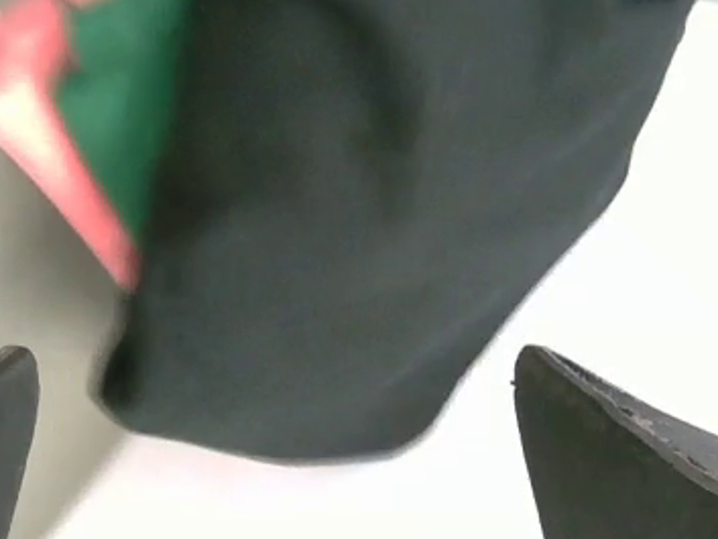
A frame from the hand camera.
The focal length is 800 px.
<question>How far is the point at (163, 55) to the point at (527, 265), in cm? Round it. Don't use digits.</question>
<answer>thirteen centimetres</answer>
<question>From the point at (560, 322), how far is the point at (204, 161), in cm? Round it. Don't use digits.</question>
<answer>twenty-four centimetres</answer>
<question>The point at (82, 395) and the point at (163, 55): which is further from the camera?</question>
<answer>the point at (82, 395)</answer>
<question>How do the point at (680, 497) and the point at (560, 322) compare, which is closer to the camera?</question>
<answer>the point at (680, 497)</answer>
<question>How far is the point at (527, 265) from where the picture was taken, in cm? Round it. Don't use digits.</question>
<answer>twenty-six centimetres</answer>
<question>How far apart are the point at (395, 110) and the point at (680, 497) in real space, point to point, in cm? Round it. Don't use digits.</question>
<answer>fourteen centimetres</answer>
